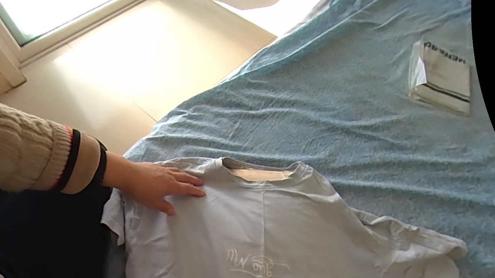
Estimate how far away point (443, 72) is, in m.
0.722
